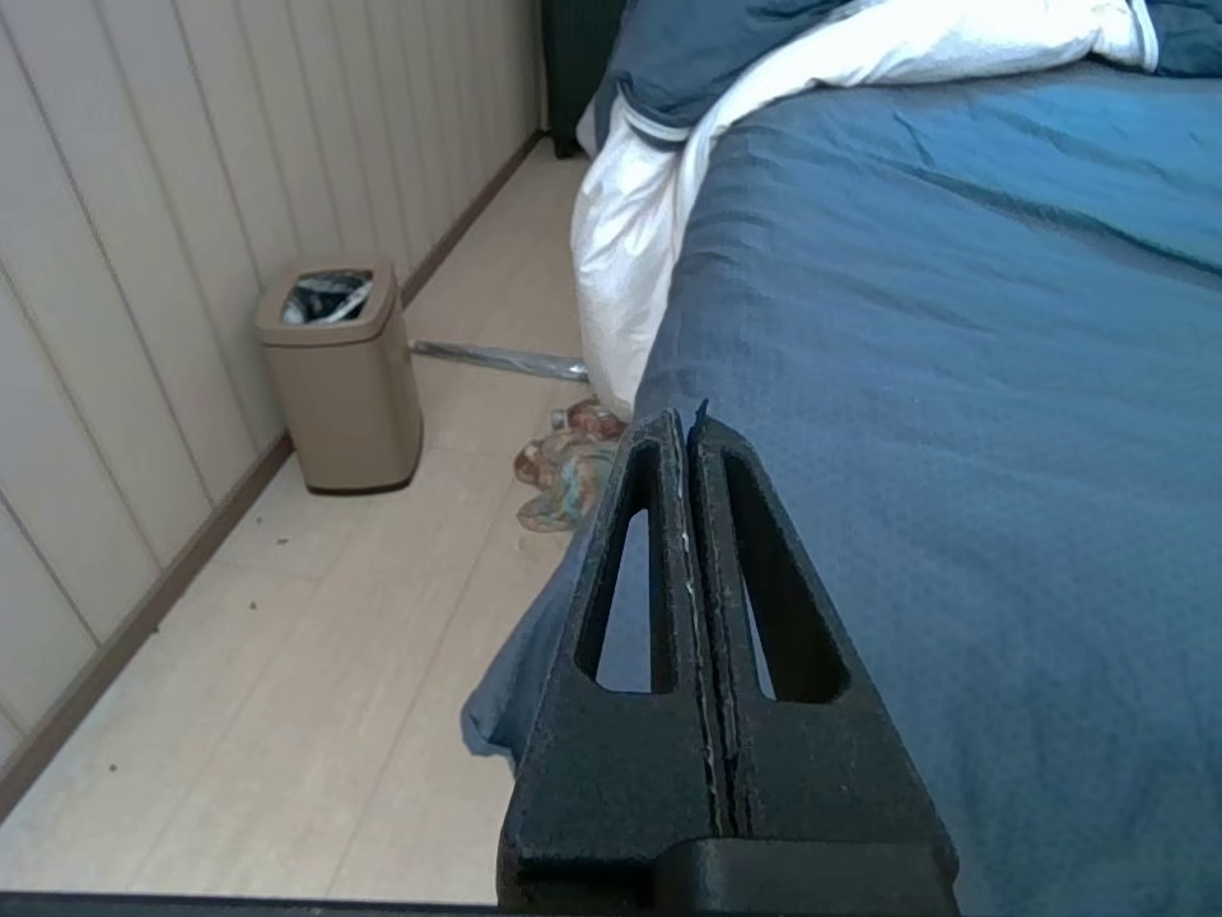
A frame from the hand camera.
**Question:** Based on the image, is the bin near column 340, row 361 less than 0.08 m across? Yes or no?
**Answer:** no

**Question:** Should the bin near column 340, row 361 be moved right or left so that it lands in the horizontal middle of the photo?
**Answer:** right

